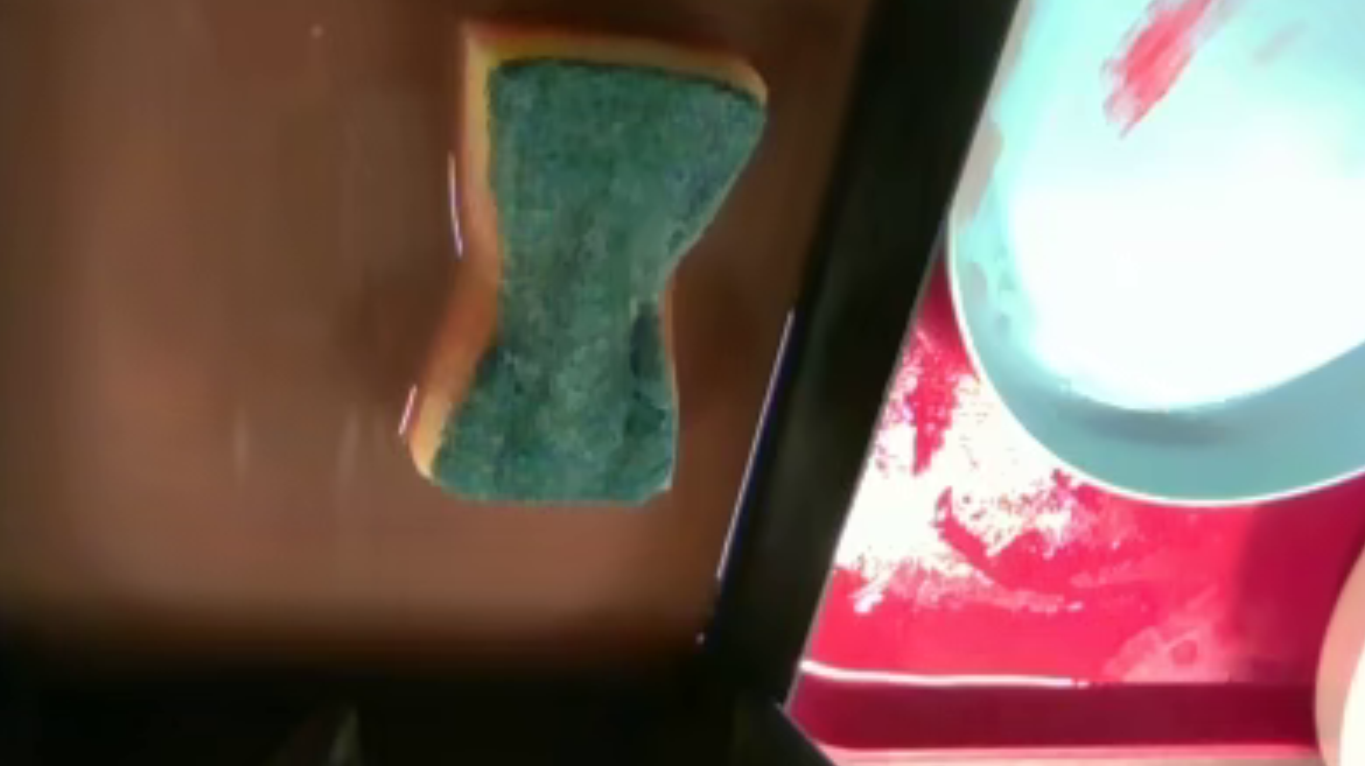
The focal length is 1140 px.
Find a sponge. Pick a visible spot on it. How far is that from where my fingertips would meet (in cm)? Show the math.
Where the fingertips would meet: pixel (548, 765), depth: about 9.5 cm
Sponge: pixel (589, 260), depth: about 21.4 cm
Ahead = object depth - fingertip depth = 21.4 - 9.5 = 11.9 cm
Right of the fingertips: about 0.7 cm
Down from the fingertips: about -5.3 cm
Total distance = sqrt(ahead^2 + right^2 + down^2) = sqrt(11.9^2 + 0.7^2 + (-5.3)^2) = 13.0 cm
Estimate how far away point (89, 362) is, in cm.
23.3
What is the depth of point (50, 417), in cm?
23.7
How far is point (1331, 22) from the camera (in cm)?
24.2
